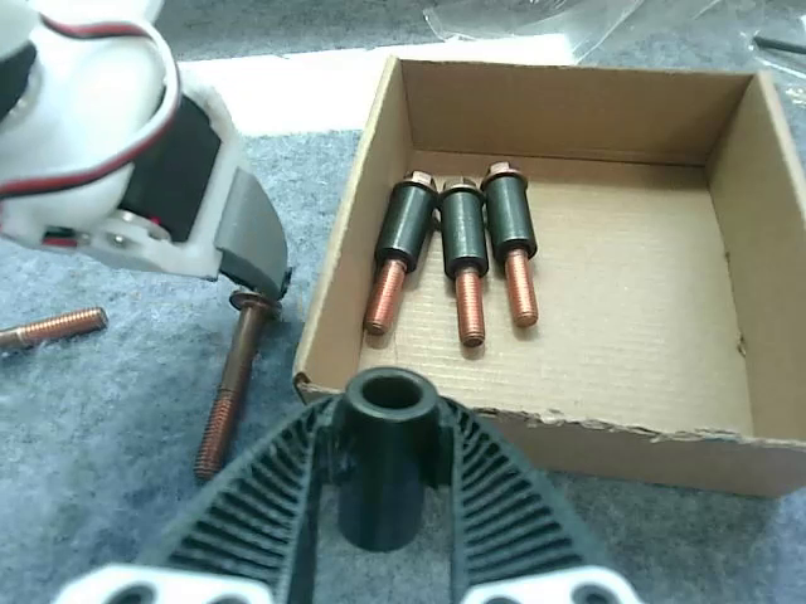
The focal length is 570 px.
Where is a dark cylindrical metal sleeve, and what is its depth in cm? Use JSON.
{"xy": [391, 428], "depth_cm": 11.4}
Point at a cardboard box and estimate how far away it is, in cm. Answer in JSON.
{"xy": [659, 371], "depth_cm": 20.9}
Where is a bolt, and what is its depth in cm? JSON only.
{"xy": [256, 307], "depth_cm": 22.3}
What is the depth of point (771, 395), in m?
0.189
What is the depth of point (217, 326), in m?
0.231
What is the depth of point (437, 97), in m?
0.254
